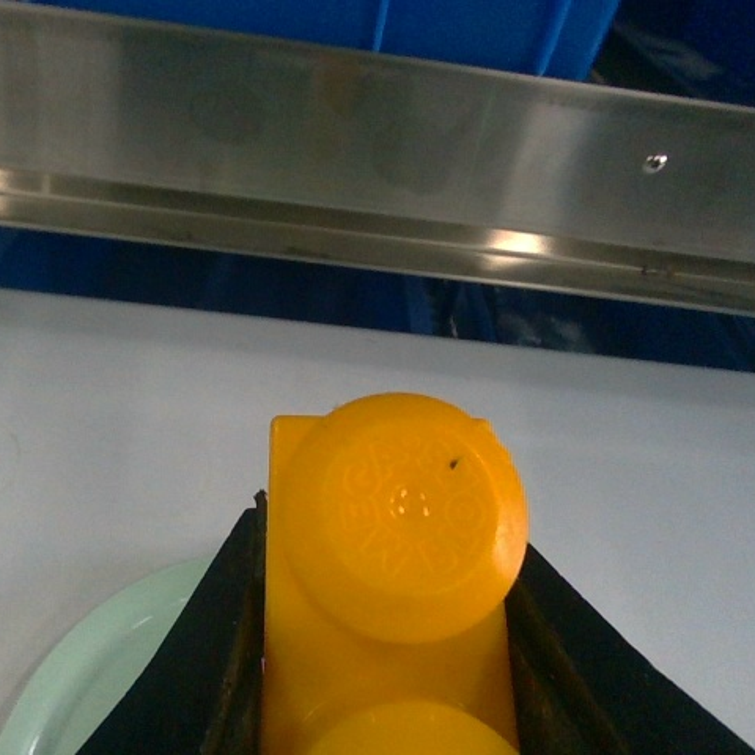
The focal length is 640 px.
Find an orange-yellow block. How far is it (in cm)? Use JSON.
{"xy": [397, 527], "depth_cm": 6.8}
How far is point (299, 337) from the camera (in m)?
0.390
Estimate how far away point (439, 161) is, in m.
0.273
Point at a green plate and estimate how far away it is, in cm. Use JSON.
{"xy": [103, 653], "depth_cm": 25.6}
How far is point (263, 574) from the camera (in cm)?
8.0
